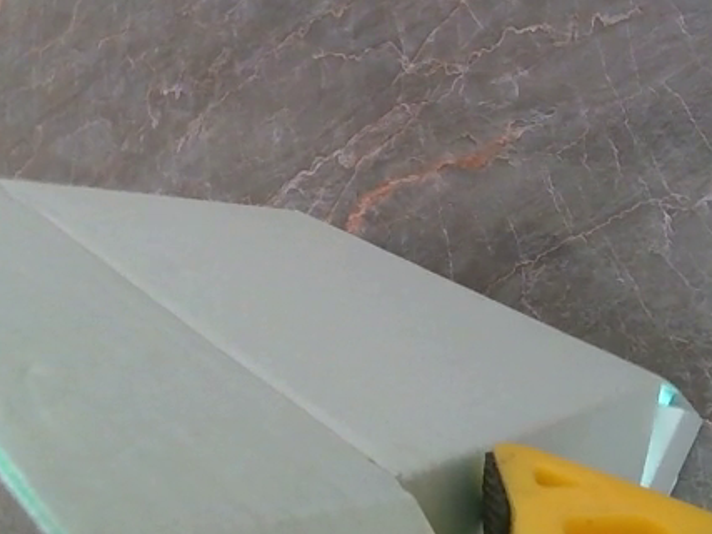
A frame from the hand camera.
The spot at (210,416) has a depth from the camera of 0.087 m.
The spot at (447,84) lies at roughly 0.248 m from the camera.
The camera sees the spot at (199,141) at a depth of 0.357 m.
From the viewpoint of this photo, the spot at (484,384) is 0.125 m away.
